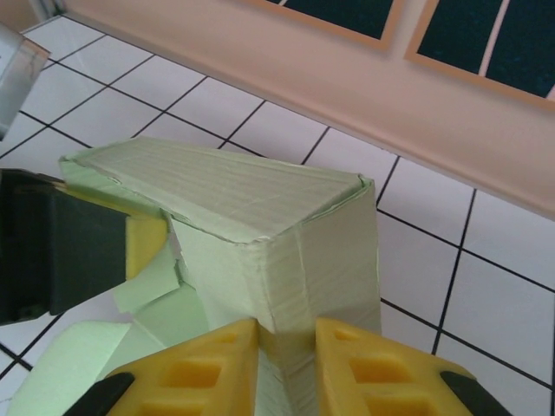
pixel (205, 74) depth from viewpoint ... 0.513 meters
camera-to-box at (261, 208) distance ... 0.089 meters
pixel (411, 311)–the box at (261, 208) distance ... 0.284 meters
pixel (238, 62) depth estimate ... 0.510 meters
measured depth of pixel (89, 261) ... 0.165 meters
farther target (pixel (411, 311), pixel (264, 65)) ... Pixel (264, 65)
